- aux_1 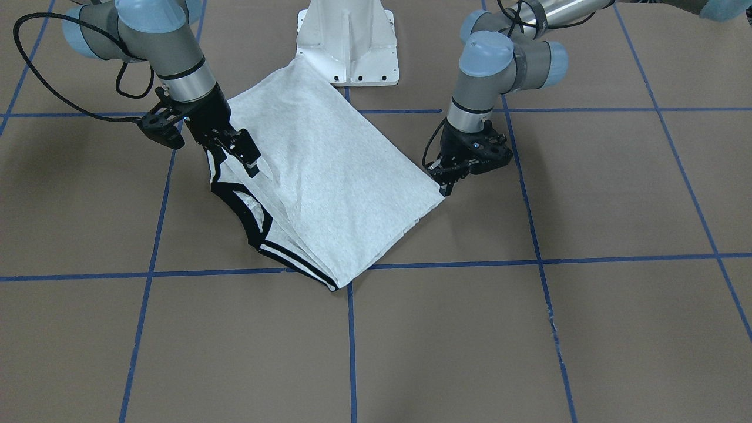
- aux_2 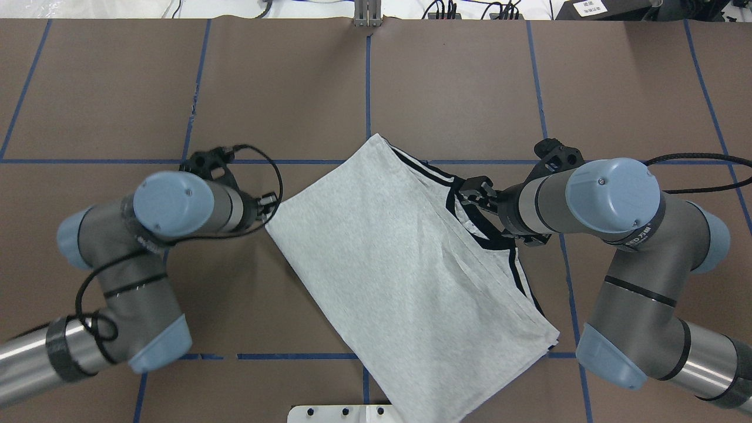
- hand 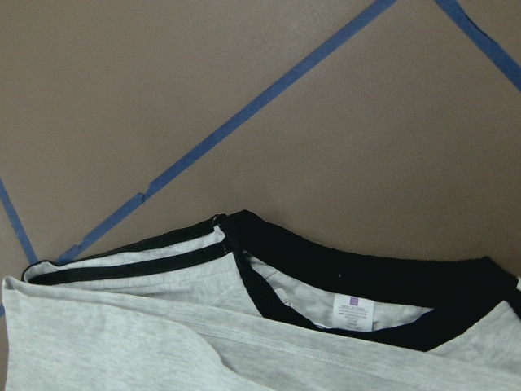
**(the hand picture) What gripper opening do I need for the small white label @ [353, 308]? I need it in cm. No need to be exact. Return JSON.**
{"result_cm": 3}

